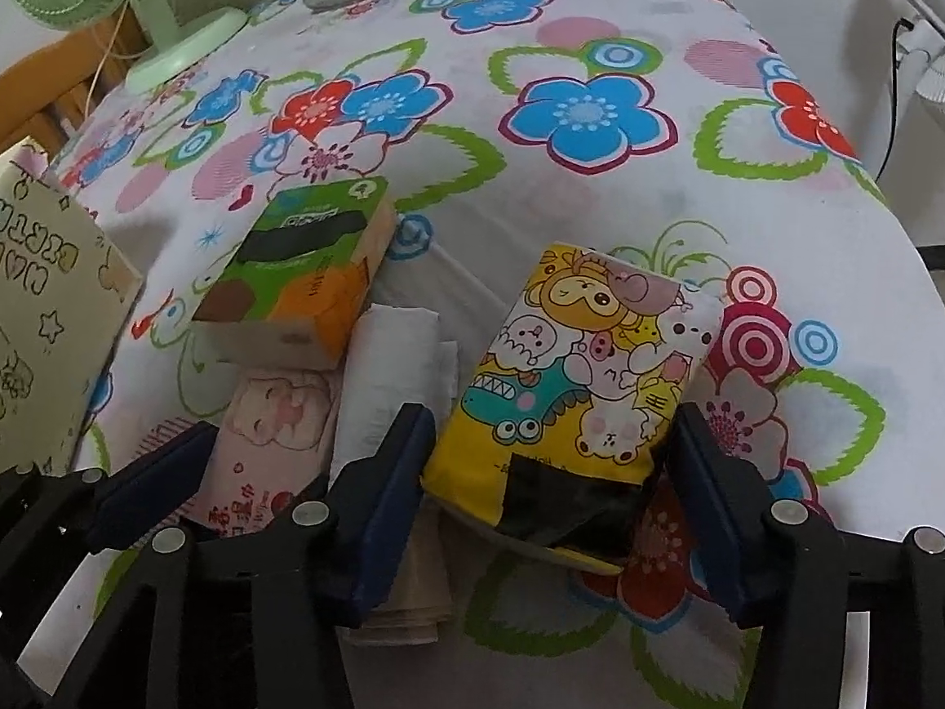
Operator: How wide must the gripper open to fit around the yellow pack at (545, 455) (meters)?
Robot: about 0.045 m
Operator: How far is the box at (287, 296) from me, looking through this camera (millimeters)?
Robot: about 134 mm
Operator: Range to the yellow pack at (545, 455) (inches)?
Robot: about 4.0 in
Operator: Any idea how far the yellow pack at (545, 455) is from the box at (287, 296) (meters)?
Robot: about 0.089 m
